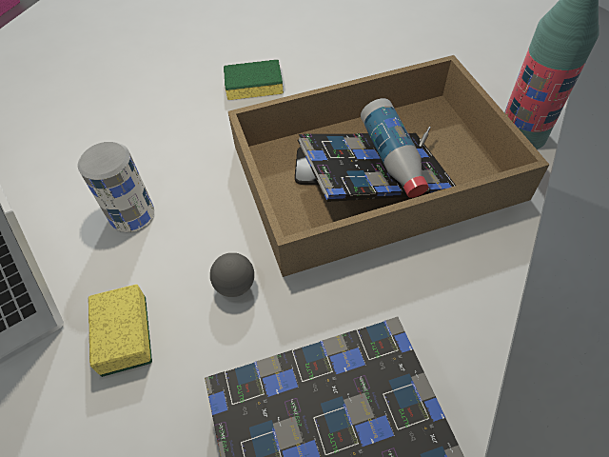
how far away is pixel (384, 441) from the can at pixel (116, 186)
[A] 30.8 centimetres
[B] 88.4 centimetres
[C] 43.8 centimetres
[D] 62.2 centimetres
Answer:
C
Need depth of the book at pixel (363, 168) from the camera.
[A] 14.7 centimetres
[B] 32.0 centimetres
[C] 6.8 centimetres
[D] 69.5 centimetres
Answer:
D
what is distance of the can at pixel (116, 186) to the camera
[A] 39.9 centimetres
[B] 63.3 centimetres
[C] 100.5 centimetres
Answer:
B
